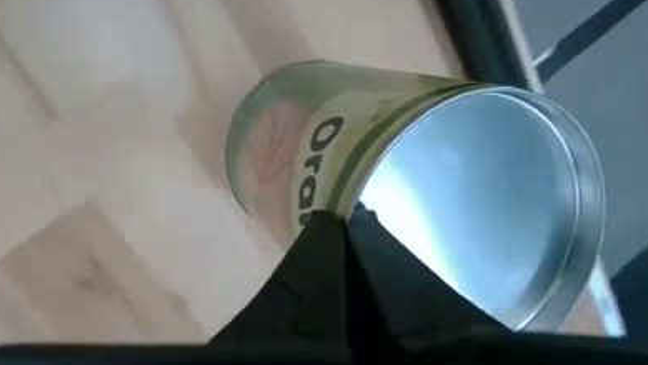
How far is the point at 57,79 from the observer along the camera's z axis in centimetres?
19.0

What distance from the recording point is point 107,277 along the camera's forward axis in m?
0.217

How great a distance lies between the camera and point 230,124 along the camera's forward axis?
22.2 centimetres

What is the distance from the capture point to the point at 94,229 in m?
0.210

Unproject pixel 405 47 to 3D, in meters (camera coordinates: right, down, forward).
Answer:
(0.039, -0.066, 0.264)

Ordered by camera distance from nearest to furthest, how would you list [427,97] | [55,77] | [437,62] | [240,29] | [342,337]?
1. [342,337]
2. [427,97]
3. [55,77]
4. [240,29]
5. [437,62]

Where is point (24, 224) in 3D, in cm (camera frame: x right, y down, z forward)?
(-11.4, 1.6, 19.7)

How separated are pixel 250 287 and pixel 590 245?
151mm

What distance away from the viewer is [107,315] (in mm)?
221

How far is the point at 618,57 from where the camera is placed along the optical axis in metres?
1.639

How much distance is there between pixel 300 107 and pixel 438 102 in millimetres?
52

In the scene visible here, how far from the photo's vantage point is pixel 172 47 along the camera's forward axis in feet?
0.684

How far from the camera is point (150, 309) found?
23.0 centimetres

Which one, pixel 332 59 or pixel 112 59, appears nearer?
pixel 112 59

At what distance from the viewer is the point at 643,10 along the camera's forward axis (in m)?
1.653

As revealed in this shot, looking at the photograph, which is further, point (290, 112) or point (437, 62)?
point (437, 62)

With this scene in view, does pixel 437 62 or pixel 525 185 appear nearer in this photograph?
pixel 525 185

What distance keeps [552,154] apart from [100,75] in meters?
0.157

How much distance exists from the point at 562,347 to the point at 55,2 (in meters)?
0.200

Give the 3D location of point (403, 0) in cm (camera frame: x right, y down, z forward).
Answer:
(3.8, -8.8, 25.8)

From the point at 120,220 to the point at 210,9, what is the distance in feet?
0.307

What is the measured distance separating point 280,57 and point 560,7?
1.462m

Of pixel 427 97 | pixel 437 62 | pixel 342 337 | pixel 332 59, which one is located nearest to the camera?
pixel 342 337
